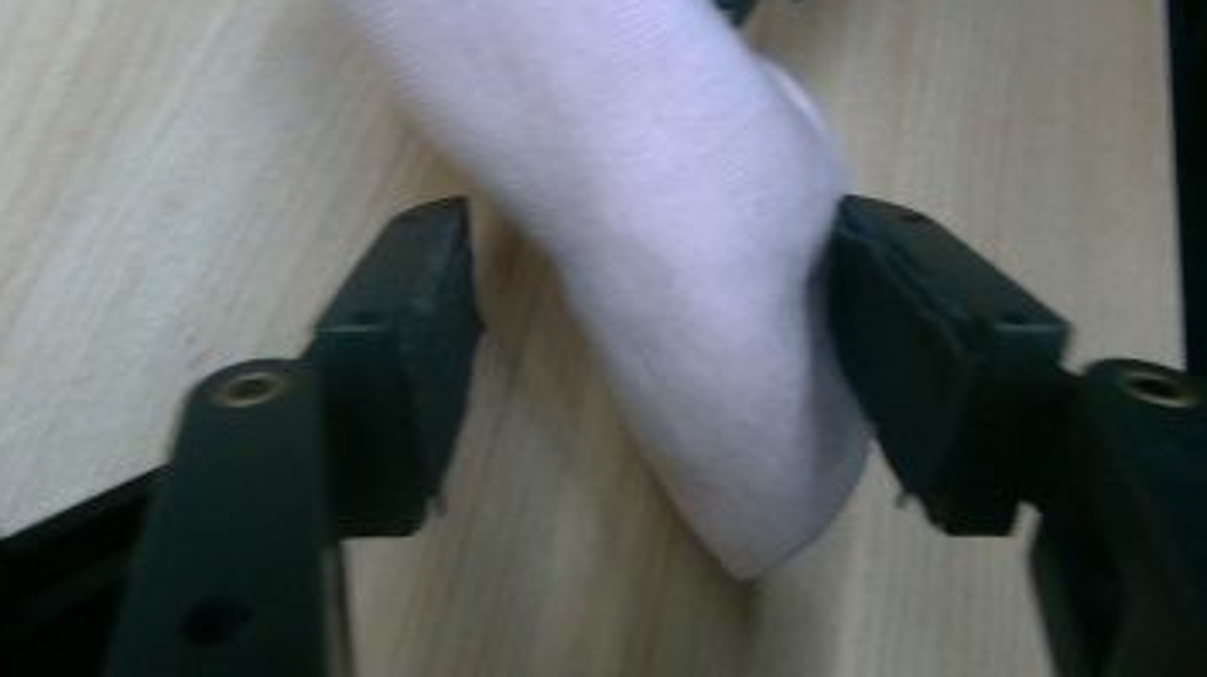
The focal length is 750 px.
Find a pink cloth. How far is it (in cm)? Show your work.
Location: (644, 145)
Edges: (531, 237), (774, 71)
Span in the image = √((774 − 531)² + (237 − 71)²) = 294 px
Actual span ≈ 3.7 cm
Distance from the camera = focal length × actual span ÷ span in the image = 750 × 3.7 ÷ 294 = 9.4 cm
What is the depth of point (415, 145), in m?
0.12
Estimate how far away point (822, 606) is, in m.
0.10
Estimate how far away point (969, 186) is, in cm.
13.2
